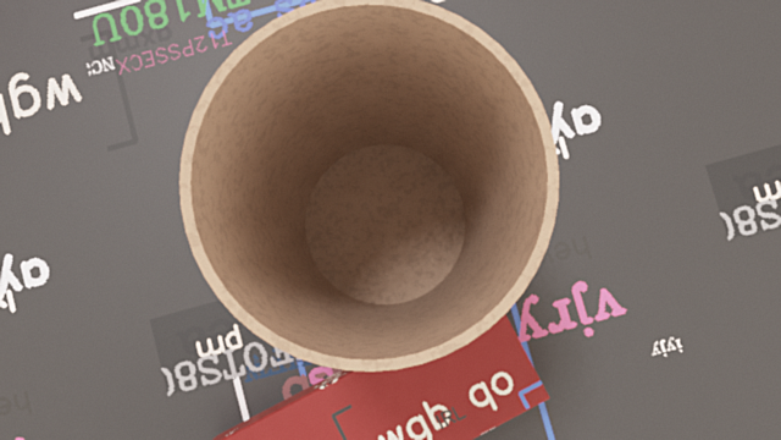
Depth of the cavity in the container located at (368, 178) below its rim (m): 0.173 m
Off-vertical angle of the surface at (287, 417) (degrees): 90 degrees
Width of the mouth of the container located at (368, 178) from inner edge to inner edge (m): 0.095 m
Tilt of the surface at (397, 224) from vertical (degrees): 90 degrees
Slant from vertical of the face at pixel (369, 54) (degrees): 2 degrees
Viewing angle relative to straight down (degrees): 4 degrees
